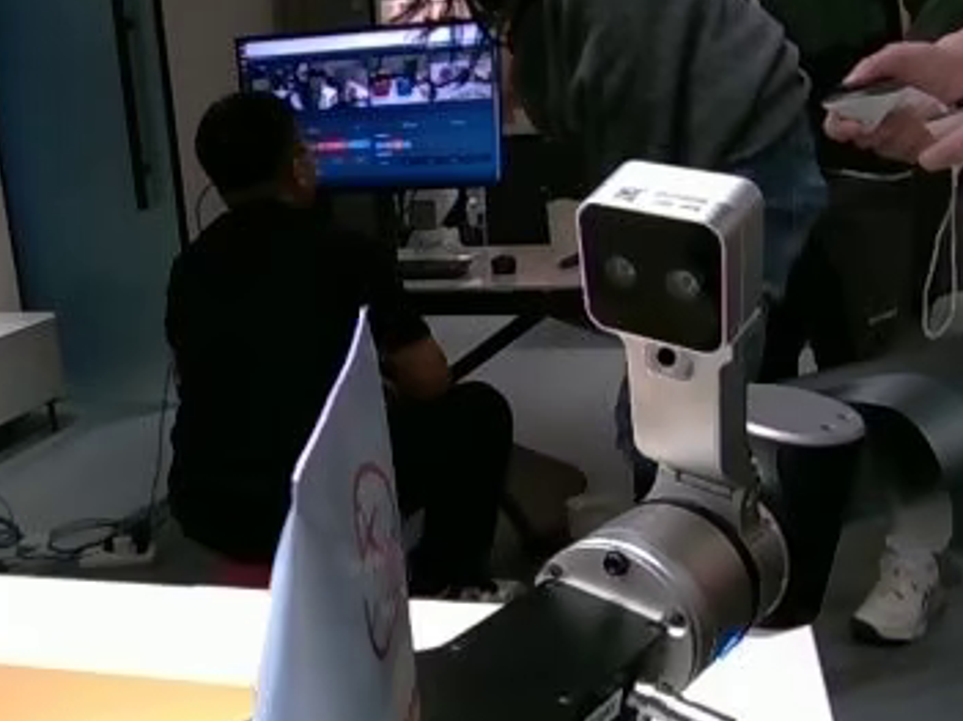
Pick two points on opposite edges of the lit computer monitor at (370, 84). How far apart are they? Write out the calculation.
Real span ≈ 32.7 cm
Endpoints: (366, 27), (378, 186)
Span in the image = √((378 − 366)² + (186 − 27)²) = 159 px
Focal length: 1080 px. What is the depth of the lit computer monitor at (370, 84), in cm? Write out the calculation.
Distance from the camera = focal length × real span / span in the image = 1080 × 32.7 / 159 = 222.1 cm
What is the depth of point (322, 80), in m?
2.336
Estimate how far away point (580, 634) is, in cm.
32.5
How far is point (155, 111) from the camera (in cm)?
369.9
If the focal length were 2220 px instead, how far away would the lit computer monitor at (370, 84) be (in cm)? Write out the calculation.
Distance from the camera = focal length × real span / span in the image = 2220 × 32.7 / 159 = 456.6 cm
